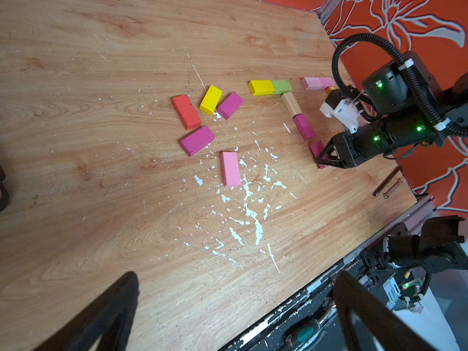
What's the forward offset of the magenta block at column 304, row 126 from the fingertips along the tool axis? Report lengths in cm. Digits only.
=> 40.9
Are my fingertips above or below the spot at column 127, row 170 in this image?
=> below
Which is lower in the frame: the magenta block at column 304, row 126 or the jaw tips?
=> the jaw tips
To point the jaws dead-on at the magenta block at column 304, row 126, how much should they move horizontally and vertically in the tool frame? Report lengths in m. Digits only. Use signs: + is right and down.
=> 0.167, 0.039
